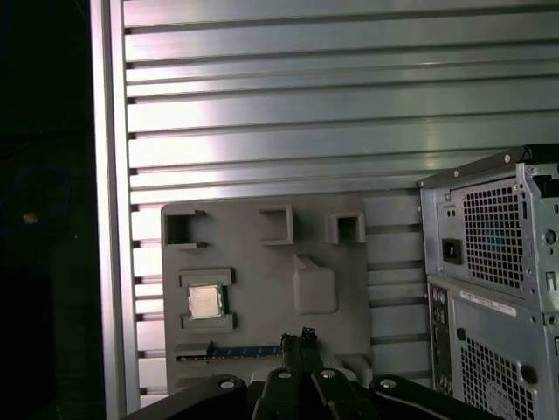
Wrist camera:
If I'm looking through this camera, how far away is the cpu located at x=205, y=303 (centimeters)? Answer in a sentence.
The range from the camera to the cpu located at x=205, y=303 is 35.5 cm.
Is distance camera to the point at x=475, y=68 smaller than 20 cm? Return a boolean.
false
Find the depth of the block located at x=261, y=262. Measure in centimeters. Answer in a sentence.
The block located at x=261, y=262 is at a depth of 37.0 cm.
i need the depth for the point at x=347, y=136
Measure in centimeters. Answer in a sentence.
In camera coordinates, the point at x=347, y=136 has a depth of 38.2 cm.
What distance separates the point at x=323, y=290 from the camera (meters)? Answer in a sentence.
Measured from the camera, the point at x=323, y=290 is 0.230 m away.
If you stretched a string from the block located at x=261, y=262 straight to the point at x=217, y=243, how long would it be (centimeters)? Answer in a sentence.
The 3D distance between the block located at x=261, y=262 and the point at x=217, y=243 comes to 5.1 cm.
